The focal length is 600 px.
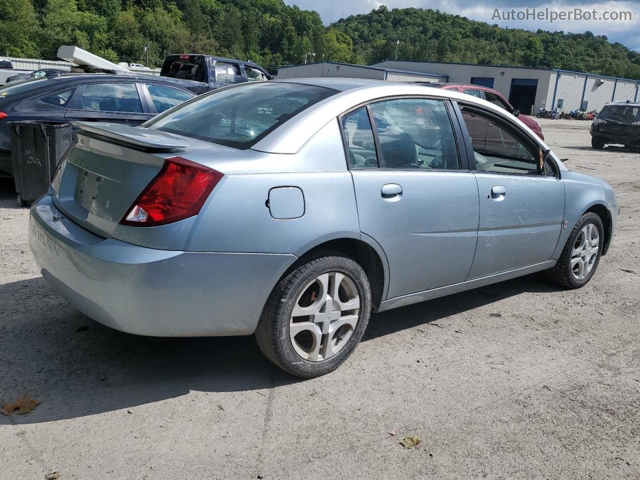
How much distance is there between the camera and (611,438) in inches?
119

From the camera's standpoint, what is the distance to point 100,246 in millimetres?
2937

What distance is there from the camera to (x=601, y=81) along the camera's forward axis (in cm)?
6765

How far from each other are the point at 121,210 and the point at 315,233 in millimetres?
977

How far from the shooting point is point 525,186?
174 inches

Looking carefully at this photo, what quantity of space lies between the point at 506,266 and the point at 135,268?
2.80m

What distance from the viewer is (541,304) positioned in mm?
4929

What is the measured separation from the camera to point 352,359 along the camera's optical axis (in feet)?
12.2

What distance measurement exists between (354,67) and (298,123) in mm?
53888

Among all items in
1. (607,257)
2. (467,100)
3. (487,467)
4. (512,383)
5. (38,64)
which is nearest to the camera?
(487,467)

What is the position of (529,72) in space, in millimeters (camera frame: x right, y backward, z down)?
(21098, -60376, -16909)

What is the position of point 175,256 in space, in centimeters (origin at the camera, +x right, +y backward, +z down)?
(-68, -281, 8)

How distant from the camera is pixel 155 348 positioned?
3667 millimetres

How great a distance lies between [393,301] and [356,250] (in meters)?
0.46

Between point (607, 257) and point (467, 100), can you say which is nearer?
point (467, 100)

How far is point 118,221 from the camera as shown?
2.96 m

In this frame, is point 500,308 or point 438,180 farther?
point 500,308

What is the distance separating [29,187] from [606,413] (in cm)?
634

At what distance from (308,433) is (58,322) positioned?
1981 mm

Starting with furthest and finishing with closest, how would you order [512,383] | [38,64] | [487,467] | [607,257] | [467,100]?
[38,64]
[607,257]
[467,100]
[512,383]
[487,467]

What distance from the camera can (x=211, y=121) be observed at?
3.71m

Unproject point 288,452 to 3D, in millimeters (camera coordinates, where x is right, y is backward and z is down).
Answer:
(-143, -2743, 968)

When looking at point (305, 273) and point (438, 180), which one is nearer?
point (305, 273)
